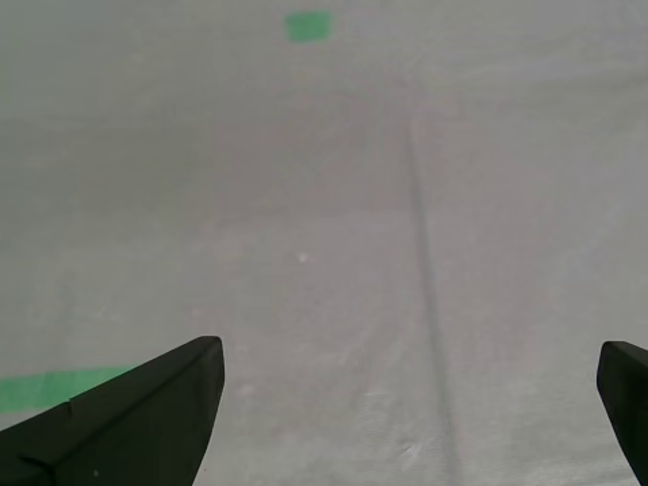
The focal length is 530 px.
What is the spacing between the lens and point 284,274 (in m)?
0.289

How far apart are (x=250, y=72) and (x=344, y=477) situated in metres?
0.234

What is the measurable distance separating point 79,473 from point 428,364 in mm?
229

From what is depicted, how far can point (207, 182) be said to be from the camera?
306 millimetres

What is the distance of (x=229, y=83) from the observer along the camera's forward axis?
319 millimetres

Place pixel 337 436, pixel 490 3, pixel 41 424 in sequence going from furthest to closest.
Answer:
pixel 490 3 > pixel 337 436 > pixel 41 424

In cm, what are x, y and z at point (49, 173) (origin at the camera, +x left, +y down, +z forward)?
(15.6, -3.9, 31.3)

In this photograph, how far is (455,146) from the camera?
11.82 inches

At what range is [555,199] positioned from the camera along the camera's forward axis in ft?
0.947

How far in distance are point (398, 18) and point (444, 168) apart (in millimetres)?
101

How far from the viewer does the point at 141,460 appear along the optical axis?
75 mm

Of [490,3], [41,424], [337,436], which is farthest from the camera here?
[490,3]

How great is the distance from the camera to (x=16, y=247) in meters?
0.304

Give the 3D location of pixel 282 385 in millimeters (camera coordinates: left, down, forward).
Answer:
(21, 75, 275)

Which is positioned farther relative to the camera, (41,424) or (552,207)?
(552,207)

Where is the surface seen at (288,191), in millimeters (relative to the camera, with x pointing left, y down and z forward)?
(19, -29, 301)

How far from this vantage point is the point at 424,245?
11.32 inches

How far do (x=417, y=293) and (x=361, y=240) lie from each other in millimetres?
42

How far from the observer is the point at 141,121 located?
1.041 ft

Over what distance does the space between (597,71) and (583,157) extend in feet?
0.188

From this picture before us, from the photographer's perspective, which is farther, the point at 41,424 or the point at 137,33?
the point at 137,33

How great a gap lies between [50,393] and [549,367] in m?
0.264
